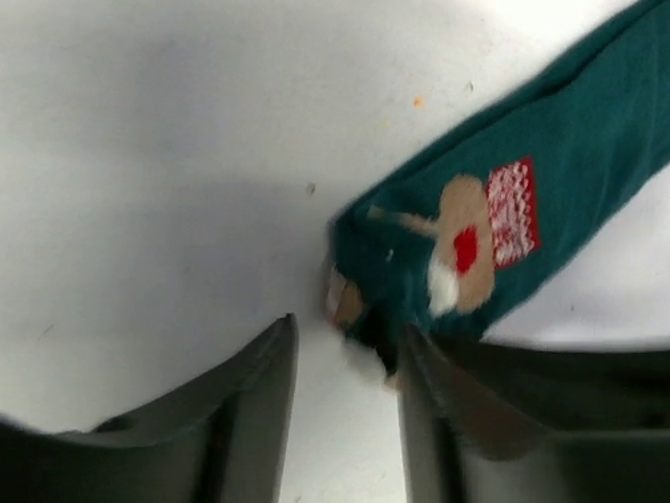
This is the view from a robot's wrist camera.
[request] what's the gap in depth from the point at (201, 409) to the point at (227, 51)
[A] 9 cm [B] 20 cm [C] 4 cm
[reply] C
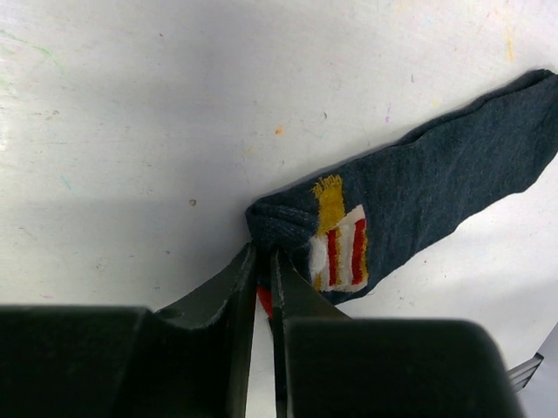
[request] what's the gap in depth from the point at (69, 38) to the point at (312, 143)
[A] 12 cm [B] 25 cm [C] 3 cm [D] 5 cm
[reply] D
